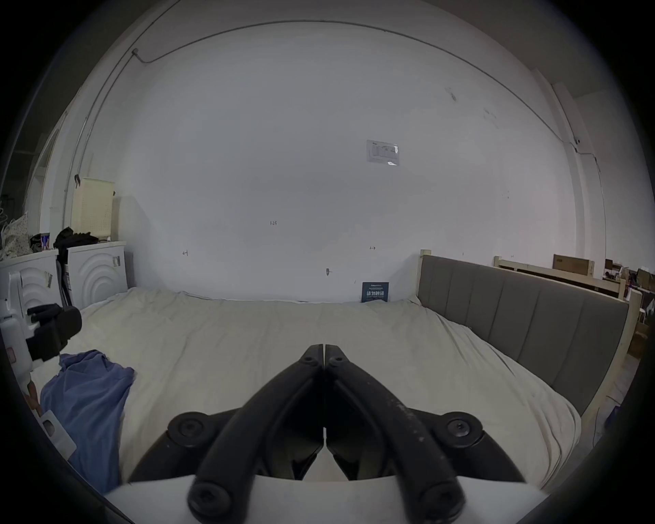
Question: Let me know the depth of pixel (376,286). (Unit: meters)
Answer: around 1.223 m

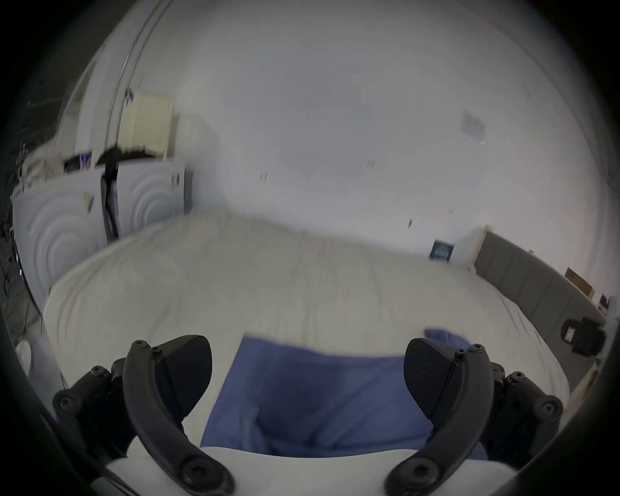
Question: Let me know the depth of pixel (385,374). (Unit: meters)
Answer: around 0.312 m

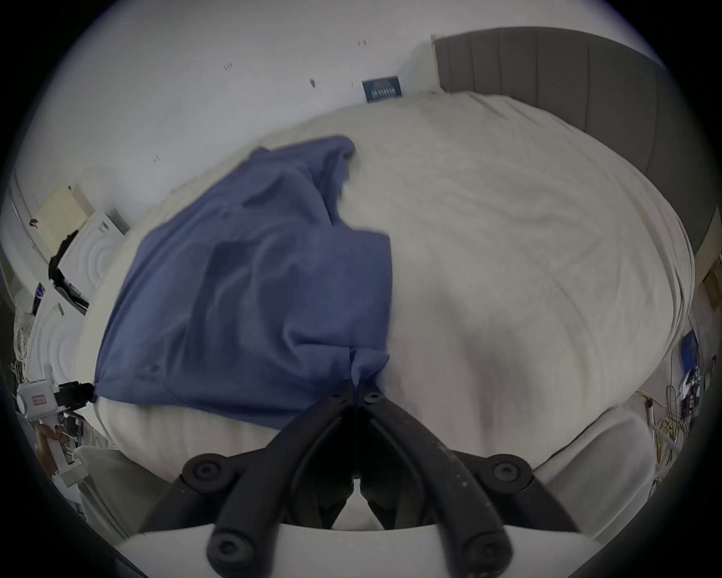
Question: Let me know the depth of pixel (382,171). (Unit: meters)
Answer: around 0.237 m

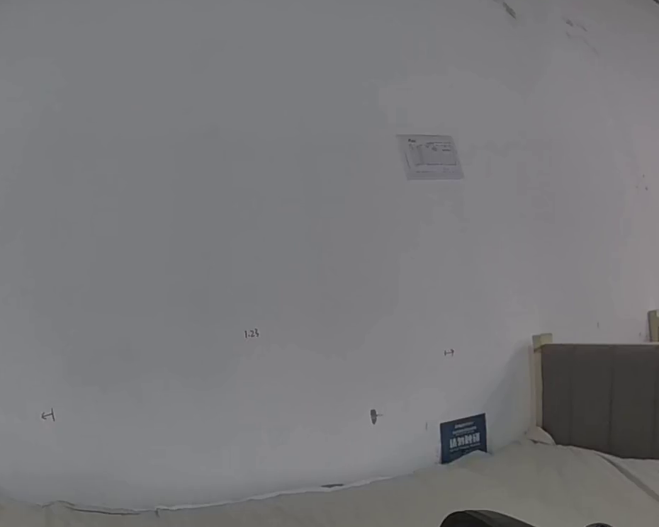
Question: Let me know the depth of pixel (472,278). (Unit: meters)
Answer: around 1.329 m

